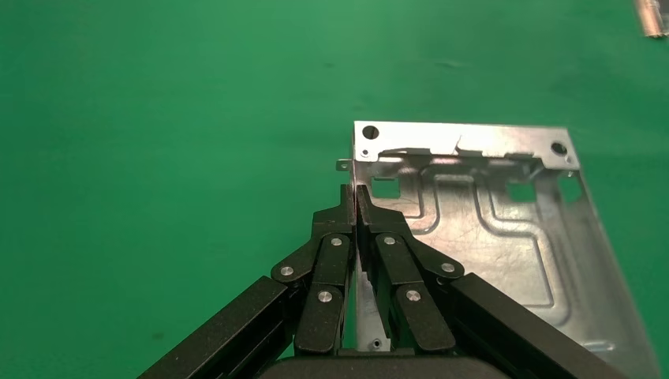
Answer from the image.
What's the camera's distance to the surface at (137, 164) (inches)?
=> around 9.2 inches
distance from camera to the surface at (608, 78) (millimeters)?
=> around 324 millimeters
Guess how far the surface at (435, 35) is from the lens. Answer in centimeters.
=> around 31.0 centimeters
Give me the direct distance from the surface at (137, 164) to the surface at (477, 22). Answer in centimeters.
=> around 31.7 centimeters
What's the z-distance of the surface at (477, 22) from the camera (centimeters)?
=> around 32.3 centimeters
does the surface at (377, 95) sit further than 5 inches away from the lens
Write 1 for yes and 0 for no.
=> 1
